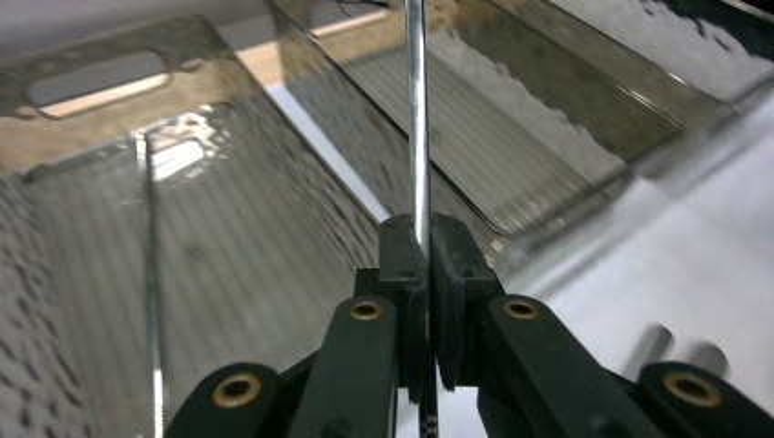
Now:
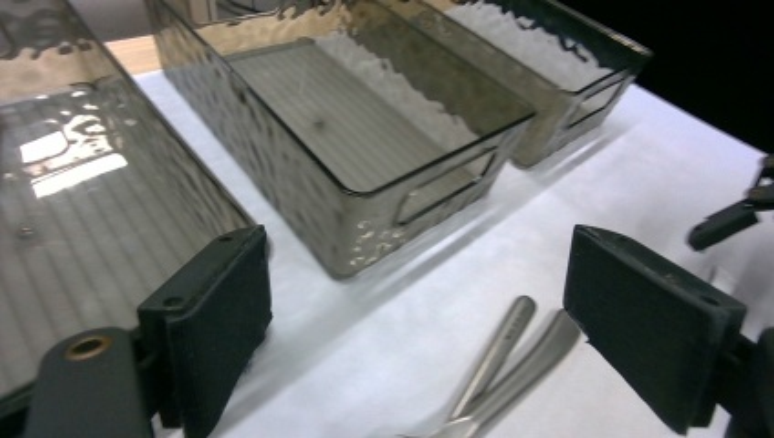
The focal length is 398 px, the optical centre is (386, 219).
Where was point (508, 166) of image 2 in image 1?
[637, 180]
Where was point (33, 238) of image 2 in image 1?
[200, 253]
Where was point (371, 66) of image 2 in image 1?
[483, 70]
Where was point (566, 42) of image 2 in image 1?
[705, 29]
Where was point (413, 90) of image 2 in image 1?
[531, 96]
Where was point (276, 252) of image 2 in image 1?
hidden
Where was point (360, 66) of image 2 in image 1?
[471, 69]
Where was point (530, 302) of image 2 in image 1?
[665, 333]
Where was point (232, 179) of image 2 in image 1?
[358, 195]
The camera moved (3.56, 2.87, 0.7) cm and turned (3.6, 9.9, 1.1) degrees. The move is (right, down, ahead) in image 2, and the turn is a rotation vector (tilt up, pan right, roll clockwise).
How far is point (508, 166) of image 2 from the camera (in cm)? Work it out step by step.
Same point in image 1: (637, 180)
Lens distortion: small
Without the rotation = (637, 180) rotated by (-3.6, -9.9, -1.1) degrees = (548, 204)
Shift in x = 548 - 508 = 40 px
Pixels from centre = 548 - 386 = 162 px
Depth = (focal length × move right - pixels from centre × move ahead) / shift = (398 × 3.56 - 162 × 0.7) / 40 = (1416.88 - 113.4) / 40 = 1303.48 / 40 = 32.6 cm
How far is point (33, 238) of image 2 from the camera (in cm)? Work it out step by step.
Same point in image 1: (200, 253)
Lens distortion: small
Without the rotation = (200, 253) rotated by (-3.6, -9.9, -1.1) degrees = (107, 288)
Shift in x = 107 - 33 = 74 px
Pixels from centre = 107 - 386 = -279 px
Depth = (focal length × move right - pixels from centre × move ahead) / shift = (398 × 3.56 - (-279) × 0.7) / 74 = (1416.88 - (-195.3)) / 74 = 1612.18 / 74 = 21.8 cm
